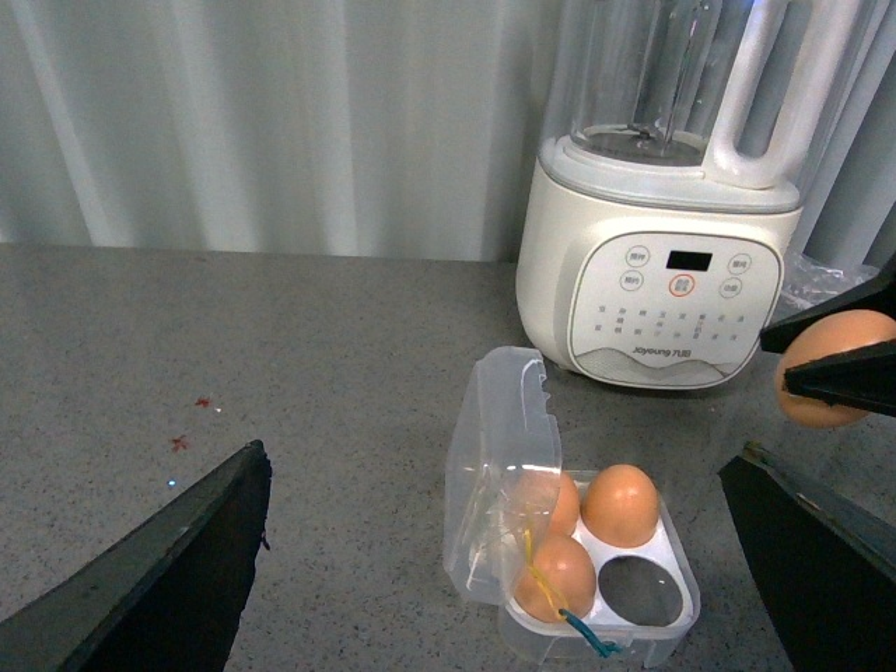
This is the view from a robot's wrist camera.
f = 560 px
Q: If I draw an arrow from the gripper to the egg at (620,507), does it point left or right?
A: right
Q: Pushing the egg at (620,507) from its left side in the image, would it travel toward the middle or the edge of the photo?
A: the edge
